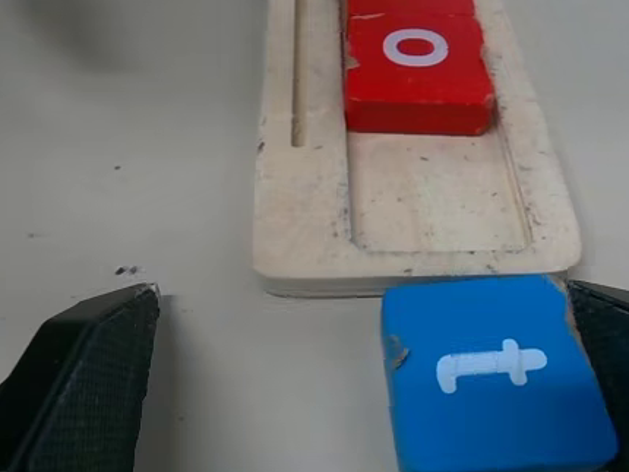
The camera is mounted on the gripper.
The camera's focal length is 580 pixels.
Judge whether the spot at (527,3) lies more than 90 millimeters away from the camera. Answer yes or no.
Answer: yes
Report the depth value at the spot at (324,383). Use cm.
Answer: Looks like 9.4 centimeters.
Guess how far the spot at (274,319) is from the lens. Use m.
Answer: The depth is 0.101 meters.
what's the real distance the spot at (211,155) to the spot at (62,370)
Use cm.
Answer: Just about 6.6 centimeters.
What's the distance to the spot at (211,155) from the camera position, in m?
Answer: Looks like 0.123 meters.
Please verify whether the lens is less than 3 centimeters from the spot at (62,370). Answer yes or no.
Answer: no
